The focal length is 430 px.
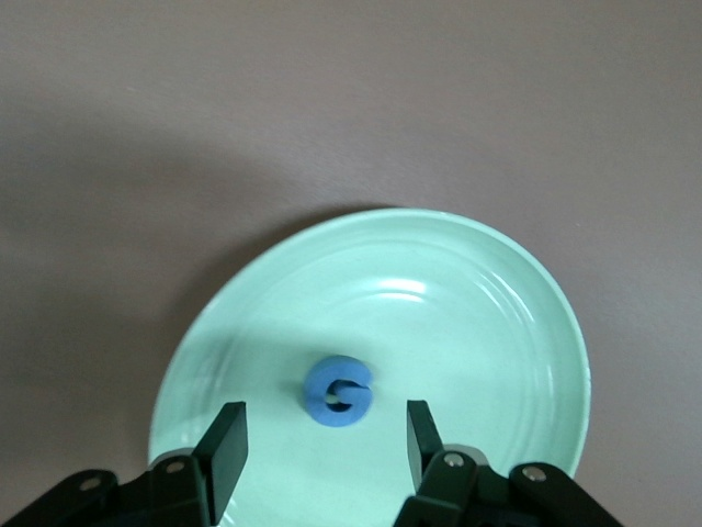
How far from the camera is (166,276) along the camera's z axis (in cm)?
17.1

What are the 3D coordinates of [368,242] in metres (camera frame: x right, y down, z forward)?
(0.006, -0.009, 0.174)

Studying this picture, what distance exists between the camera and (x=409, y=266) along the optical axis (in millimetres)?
186

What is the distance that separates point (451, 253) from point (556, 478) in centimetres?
10.1

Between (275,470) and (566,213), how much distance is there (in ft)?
0.62

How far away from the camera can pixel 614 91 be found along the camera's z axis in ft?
0.70

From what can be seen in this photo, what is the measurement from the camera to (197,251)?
0.17 m

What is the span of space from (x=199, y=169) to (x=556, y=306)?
168 millimetres

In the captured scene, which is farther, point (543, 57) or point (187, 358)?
point (543, 57)

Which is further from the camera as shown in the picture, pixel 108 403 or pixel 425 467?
pixel 108 403

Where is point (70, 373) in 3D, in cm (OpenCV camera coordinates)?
(-11.3, 4.3, 16.8)

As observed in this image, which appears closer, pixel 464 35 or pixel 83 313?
pixel 83 313

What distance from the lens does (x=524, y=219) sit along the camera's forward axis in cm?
21.1

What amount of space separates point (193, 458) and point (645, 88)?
0.26 metres

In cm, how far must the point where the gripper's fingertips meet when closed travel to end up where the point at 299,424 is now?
3.0

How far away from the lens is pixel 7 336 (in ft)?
0.53

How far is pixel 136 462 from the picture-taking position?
0.588ft

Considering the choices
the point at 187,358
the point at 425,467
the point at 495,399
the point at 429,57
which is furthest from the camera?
the point at 495,399

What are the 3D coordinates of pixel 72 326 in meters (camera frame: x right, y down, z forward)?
(-0.110, 0.024, 0.165)

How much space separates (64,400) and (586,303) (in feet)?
0.82

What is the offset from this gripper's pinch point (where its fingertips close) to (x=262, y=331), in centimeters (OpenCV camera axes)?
(-2.6, -3.3, 1.0)

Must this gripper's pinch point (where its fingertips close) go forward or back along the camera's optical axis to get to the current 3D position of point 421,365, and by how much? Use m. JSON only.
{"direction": "forward", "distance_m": 0.036}

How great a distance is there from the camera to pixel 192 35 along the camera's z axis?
6.36 inches

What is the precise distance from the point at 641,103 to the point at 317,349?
0.21 m

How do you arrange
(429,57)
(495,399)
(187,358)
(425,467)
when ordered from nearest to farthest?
(425,467), (187,358), (429,57), (495,399)

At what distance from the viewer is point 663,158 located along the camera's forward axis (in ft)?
0.75

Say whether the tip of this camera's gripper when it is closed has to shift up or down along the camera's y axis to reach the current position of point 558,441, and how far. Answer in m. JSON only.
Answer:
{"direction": "down", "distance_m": 0.029}
